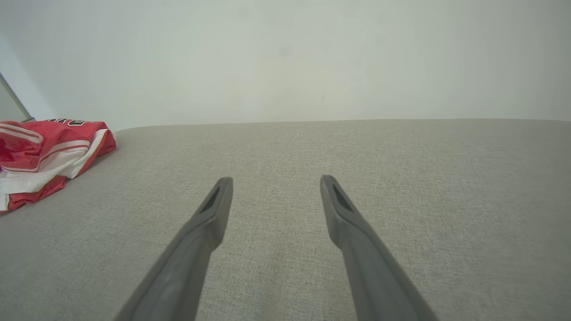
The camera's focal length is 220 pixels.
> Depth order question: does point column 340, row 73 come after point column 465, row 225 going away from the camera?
Yes
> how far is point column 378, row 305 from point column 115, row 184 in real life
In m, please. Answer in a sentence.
Measured in 3D, the distance from point column 115, row 184 to point column 378, row 305 is 0.372 m.
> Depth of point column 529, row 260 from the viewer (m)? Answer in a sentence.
Along the camera's viewing axis, point column 529, row 260 is 0.149 m out.
